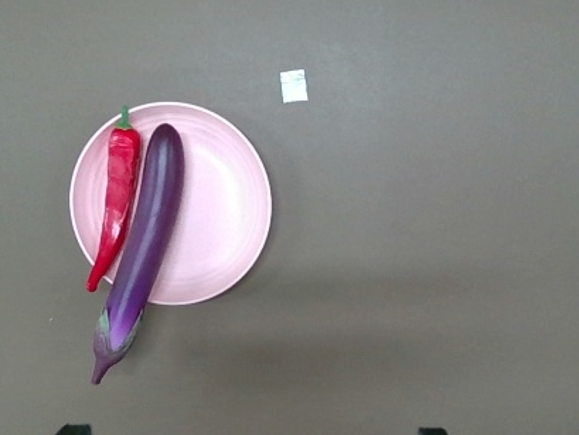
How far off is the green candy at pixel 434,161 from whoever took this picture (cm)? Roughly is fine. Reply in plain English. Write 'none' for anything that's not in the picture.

none

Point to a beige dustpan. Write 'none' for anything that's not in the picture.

none

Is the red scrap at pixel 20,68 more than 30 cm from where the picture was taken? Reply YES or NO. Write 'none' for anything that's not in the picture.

none

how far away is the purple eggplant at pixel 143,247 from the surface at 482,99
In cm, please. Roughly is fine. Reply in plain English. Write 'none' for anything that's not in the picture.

Between the surface at 482,99 and the purple eggplant at pixel 143,247, the distance is 35 cm.

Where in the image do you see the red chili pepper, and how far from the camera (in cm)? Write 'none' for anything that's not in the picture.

115,200, 53 cm

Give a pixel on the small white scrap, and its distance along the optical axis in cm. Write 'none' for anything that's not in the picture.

293,87, 54 cm

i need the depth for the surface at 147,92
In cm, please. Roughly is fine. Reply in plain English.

Along the camera's viewing axis, the surface at 147,92 is 55 cm out.

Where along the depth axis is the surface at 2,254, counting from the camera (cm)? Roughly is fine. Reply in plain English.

The surface at 2,254 sits 57 cm from the camera.

